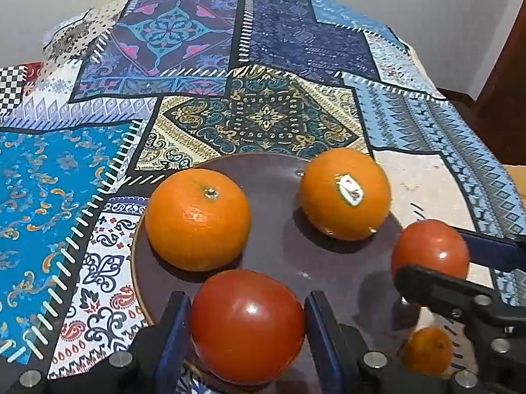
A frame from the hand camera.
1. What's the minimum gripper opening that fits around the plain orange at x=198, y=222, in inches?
2.4 inches.
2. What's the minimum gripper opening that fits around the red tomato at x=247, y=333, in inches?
1.7 inches.
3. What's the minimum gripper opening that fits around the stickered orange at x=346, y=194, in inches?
2.5 inches.
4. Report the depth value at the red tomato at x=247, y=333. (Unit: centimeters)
10.4 centimeters.
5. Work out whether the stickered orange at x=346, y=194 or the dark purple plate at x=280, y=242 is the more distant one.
The dark purple plate.
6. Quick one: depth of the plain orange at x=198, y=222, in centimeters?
17.0 centimeters.
